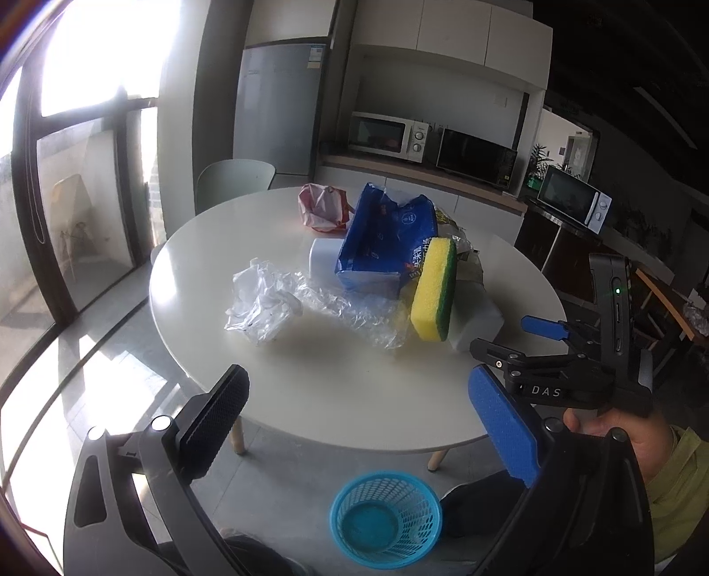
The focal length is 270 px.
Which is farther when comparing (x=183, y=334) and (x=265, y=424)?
(x=183, y=334)

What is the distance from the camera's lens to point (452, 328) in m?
0.278

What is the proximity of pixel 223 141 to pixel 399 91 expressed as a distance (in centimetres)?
118.5

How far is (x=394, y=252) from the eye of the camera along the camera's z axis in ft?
0.948

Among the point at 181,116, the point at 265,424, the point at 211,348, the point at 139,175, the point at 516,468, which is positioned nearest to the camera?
the point at 516,468

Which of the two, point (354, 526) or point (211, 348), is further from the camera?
point (354, 526)

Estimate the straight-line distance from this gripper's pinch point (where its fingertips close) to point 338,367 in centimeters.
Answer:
12.4

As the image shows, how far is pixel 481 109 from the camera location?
4.573 feet

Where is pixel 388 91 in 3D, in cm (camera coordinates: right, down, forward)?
(20.2, -136.2, 146.7)

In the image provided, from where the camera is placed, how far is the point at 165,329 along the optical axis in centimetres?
24.2

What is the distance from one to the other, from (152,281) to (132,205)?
65.58 inches

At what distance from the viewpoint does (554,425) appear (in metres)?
0.064

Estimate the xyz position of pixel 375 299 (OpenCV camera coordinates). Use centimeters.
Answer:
(1.7, 0.7, 27.9)

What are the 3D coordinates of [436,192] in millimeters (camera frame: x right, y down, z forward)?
(407, -527, 1320)

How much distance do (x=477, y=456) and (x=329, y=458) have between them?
56.2cm

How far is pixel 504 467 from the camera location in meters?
0.795

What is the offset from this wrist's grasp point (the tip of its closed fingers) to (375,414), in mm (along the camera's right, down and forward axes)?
(14, 67, 81)

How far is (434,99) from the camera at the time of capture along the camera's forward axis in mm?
1436

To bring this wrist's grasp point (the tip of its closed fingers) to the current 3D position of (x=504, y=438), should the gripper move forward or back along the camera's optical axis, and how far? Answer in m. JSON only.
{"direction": "back", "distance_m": 0.057}

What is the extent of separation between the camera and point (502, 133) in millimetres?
1443

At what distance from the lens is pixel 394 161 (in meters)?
1.388

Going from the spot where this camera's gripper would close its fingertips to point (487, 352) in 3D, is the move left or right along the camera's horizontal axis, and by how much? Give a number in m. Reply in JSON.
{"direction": "right", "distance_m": 0.103}

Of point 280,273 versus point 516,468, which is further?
point 280,273

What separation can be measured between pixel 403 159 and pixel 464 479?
1613mm

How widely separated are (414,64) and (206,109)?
1.349 meters

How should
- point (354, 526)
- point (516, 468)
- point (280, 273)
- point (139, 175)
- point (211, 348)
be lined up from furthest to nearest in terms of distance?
point (139, 175)
point (354, 526)
point (280, 273)
point (211, 348)
point (516, 468)

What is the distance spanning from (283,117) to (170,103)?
776 mm
